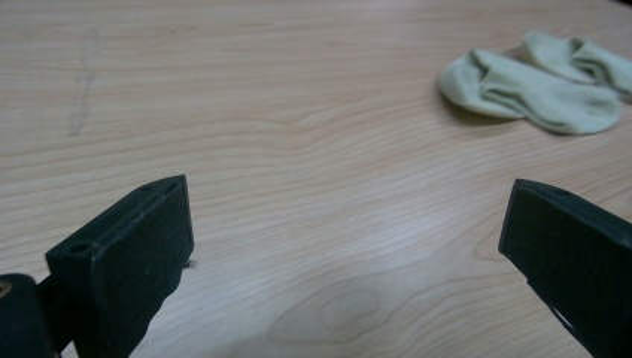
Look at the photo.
Q: What's the depth of the wooden table @ <283, 112> in this frame (centimeters)? Reply in plain English.
A: Along the camera's viewing axis, the wooden table @ <283, 112> is 21.5 cm out.
Q: What's the depth of the surface at <69, 264> in this frame (centimeters)? Reply in plain English.
A: Along the camera's viewing axis, the surface at <69, 264> is 5.4 cm out.
Q: What's the depth of the surface at <36, 132> in this frame (centimeters)? Reply in plain English.
A: Along the camera's viewing axis, the surface at <36, 132> is 18.1 cm out.
Q: What's the depth of the surface at <69, 17> in this frame (centimeters)? Reply in plain English.
A: Along the camera's viewing axis, the surface at <69, 17> is 29.9 cm out.
Q: What's the depth of the surface at <506, 269> in this frame (centimeters)? Reply in plain English.
A: Along the camera's viewing axis, the surface at <506, 269> is 14.5 cm out.
Q: What's the depth of the surface at <72, 23> in this frame (centimeters)? Reply in plain English.
A: Along the camera's viewing axis, the surface at <72, 23> is 28.8 cm out.
